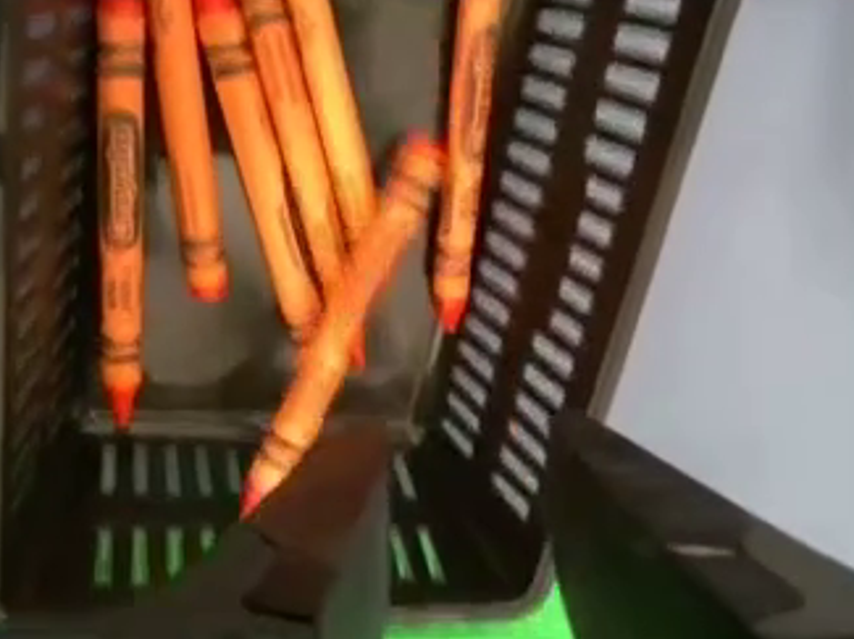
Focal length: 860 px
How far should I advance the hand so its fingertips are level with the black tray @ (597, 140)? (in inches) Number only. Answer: 2.7
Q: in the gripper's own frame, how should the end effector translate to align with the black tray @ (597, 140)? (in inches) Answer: right by 1.1, up by 1.2
